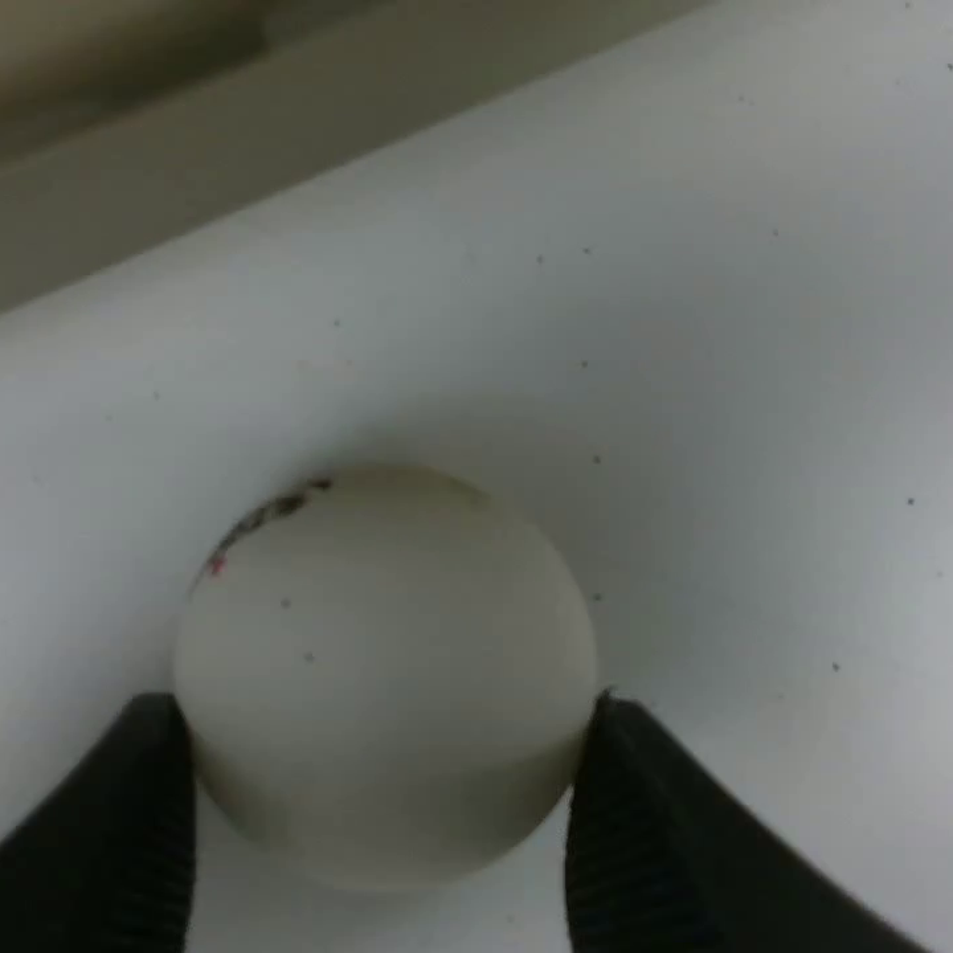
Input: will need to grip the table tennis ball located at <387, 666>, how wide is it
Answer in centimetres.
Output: 4 centimeters
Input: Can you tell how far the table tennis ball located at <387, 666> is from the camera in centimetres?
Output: 10 centimeters
